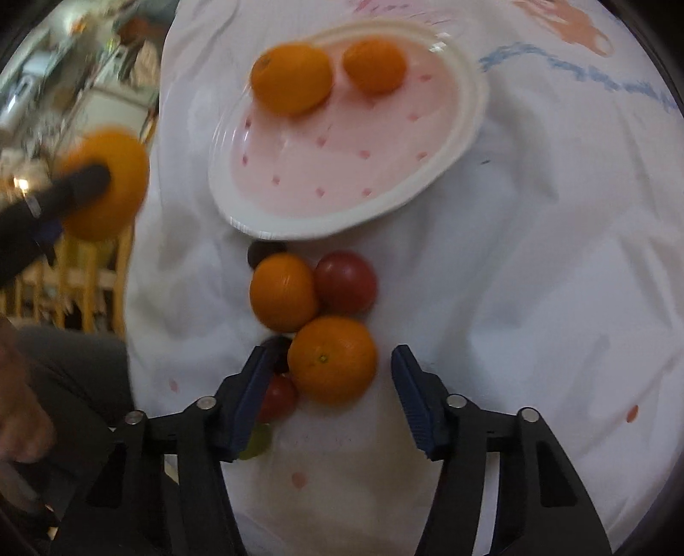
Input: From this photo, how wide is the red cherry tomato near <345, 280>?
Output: 2.9 centimetres.
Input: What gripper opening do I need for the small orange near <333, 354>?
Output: 4.2 centimetres.
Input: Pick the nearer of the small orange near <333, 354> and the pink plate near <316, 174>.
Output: The small orange.
